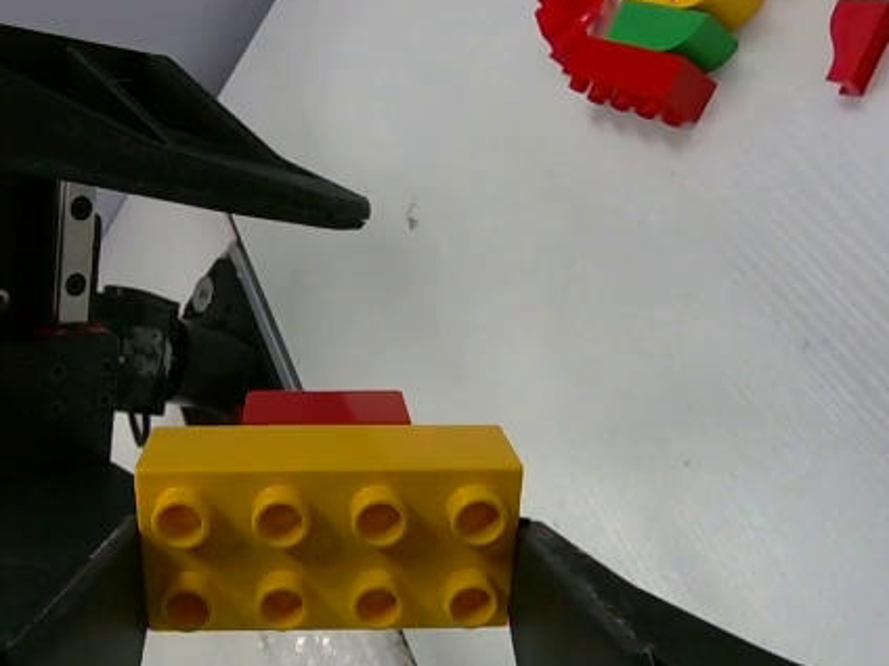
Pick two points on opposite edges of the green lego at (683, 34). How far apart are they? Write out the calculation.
Actual size ≈ 5.4 cm
Endpoints: (618, 12), (733, 51)
Apparent size = √((733 − 618)² + (51 − 12)²) = 121 px
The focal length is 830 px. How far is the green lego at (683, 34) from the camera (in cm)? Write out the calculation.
Distance = focal length × actual size / apparent size = 830 × 5.4 / 121 = 37.0 cm
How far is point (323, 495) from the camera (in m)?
0.13
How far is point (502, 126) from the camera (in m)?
0.47
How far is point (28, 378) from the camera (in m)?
0.21
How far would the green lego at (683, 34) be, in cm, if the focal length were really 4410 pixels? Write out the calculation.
Distance = focal length × actual size / apparent size = 4410 × 5.4 / 121 = 196.8 cm
